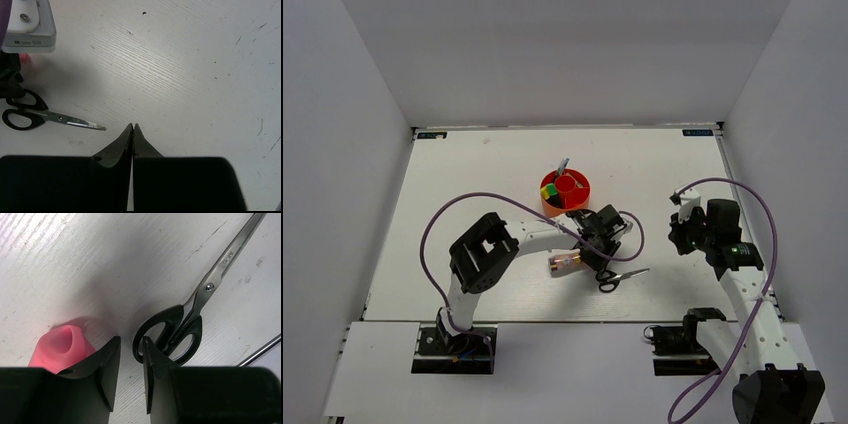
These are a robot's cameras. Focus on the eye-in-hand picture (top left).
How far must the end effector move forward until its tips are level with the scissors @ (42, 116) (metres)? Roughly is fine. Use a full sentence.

Ignoring sideways offset, the scissors @ (42, 116) is ahead of the fingertips along the approach axis by 0.07 m.

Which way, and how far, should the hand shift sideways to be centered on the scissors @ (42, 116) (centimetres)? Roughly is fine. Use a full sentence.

The lateral move that lines the hand up with the scissors @ (42, 116) is 15 cm left.

